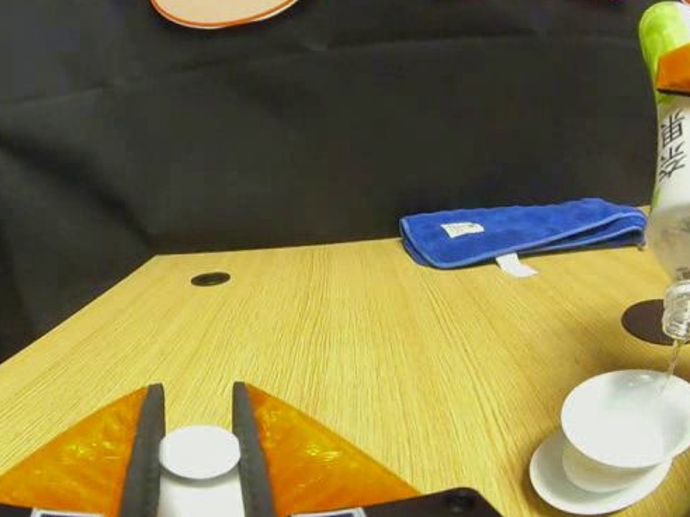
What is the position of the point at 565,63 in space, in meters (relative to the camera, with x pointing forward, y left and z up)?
(0.571, -0.366, 0.303)

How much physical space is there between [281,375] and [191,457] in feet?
0.88

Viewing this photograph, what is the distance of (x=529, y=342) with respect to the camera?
0.39m

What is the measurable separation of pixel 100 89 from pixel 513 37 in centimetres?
63.6

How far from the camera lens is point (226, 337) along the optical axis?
439 millimetres

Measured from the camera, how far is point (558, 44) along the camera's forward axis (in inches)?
21.93

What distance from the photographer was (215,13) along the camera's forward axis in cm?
54.0

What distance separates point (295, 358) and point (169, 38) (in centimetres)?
53.3

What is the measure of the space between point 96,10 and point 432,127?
1.805ft

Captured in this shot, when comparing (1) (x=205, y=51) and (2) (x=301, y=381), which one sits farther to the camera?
(1) (x=205, y=51)

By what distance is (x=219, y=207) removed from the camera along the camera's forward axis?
2.213ft

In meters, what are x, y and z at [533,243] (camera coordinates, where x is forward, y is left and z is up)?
(0.597, -0.269, 0.014)

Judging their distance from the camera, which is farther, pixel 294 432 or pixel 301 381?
pixel 301 381

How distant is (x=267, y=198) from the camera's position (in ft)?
2.23

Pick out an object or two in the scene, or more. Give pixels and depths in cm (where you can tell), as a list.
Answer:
- dark round coaster (645, 325)
- white teacup lid (201, 500): 9.7 cm
- folded blue cloth (516, 231): 62.4 cm
- open white teacup (628, 419)
- wooden table (361, 351): 40.9 cm

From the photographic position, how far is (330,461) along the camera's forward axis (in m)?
0.11

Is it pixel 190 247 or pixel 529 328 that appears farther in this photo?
pixel 190 247

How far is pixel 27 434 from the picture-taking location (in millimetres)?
247
